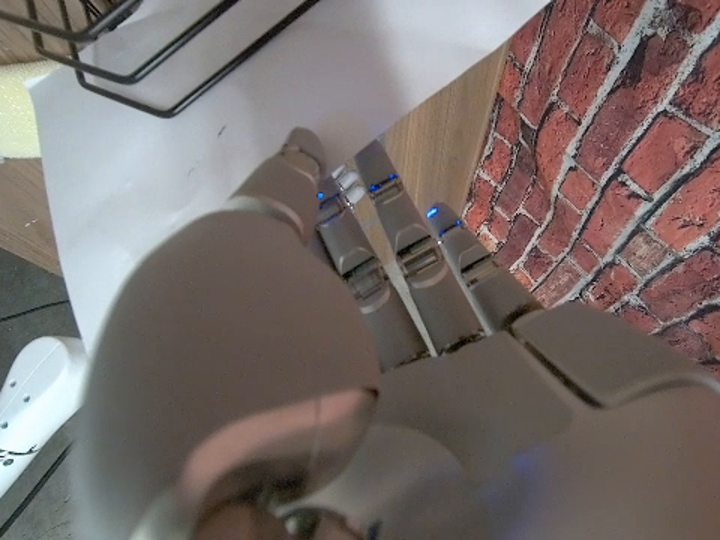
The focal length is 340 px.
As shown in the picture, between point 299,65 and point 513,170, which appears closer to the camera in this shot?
point 299,65

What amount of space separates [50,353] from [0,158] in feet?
0.628

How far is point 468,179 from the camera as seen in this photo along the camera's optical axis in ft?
2.610

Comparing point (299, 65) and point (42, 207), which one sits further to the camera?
point (42, 207)

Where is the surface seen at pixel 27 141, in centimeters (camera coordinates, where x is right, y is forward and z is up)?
(-28.4, 32.6, 10.2)

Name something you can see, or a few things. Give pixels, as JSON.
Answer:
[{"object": "white sheet", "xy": [179, 165]}]

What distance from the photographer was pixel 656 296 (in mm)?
481

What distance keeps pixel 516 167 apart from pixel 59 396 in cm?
75.8

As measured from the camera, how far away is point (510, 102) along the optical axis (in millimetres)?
583

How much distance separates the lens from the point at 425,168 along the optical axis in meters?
0.678

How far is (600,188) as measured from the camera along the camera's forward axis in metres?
0.486

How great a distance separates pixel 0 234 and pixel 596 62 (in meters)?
0.723

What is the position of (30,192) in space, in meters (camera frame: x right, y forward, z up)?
(-0.328, 0.379, 0.071)

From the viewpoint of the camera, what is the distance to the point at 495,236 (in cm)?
84.8

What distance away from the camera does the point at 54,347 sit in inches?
16.10

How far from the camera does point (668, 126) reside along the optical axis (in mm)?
371

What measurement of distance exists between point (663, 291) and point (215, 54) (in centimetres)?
62.0

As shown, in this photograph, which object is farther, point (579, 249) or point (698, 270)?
point (579, 249)
